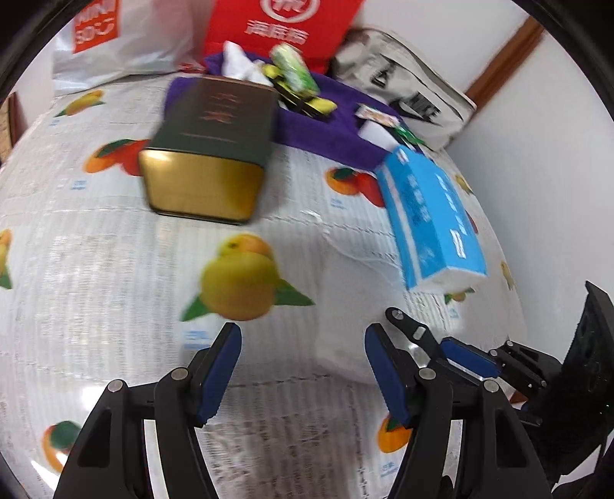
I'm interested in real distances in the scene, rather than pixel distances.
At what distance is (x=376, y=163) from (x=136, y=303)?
277 mm

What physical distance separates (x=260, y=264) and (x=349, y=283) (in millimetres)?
71

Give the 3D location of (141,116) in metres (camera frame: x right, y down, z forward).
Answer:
(-0.179, -0.166, 0.175)

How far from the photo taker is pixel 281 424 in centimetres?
11.9

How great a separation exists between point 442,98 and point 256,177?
49.1 cm

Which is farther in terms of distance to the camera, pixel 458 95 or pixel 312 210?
pixel 458 95

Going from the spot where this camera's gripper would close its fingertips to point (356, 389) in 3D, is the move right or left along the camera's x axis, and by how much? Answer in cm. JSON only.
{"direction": "right", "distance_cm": 3.7}

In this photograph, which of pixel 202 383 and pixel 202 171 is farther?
pixel 202 171

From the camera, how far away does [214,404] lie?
0.236ft

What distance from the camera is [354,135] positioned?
225 mm

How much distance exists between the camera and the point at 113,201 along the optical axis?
0.134 meters

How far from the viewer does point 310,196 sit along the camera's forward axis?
210 millimetres

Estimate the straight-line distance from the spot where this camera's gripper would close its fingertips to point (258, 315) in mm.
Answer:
32

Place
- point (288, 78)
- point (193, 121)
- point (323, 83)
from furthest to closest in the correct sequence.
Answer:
point (323, 83) → point (288, 78) → point (193, 121)

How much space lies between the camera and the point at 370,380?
6.04 inches

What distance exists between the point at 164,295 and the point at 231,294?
0.143 feet

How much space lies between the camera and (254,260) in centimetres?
16.2

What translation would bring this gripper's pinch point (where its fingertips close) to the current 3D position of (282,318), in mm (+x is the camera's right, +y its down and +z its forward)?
(-13, -1, 21)

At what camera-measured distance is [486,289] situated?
0.280 meters

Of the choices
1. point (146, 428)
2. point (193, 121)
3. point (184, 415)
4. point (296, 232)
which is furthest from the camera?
point (296, 232)

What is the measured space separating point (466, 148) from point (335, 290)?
29.20 inches

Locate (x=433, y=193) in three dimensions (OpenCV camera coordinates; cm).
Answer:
(12.9, -7.2, 19.9)

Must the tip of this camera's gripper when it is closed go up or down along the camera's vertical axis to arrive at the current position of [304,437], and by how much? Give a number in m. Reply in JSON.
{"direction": "down", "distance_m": 0.072}

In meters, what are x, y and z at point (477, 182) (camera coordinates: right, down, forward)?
(0.535, -0.259, 0.545)

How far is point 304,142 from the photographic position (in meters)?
0.229

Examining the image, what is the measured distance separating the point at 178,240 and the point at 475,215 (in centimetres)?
51.9

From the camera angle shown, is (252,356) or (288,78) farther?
(288,78)
